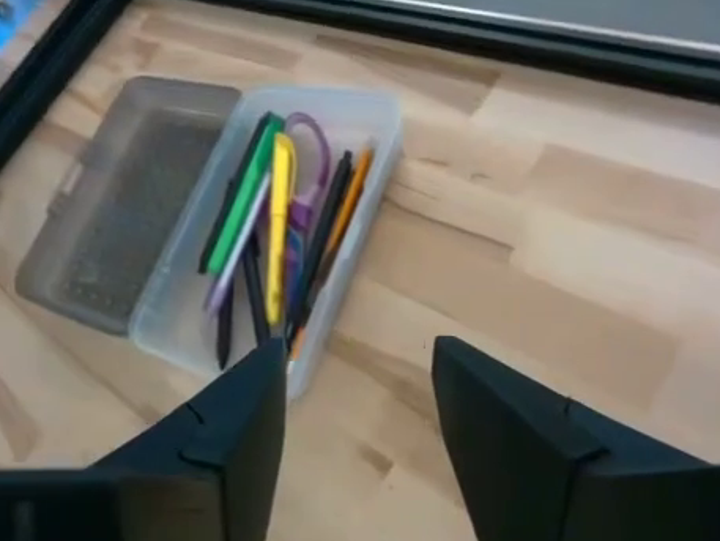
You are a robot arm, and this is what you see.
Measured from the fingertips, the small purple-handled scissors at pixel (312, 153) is 30.4 cm away.
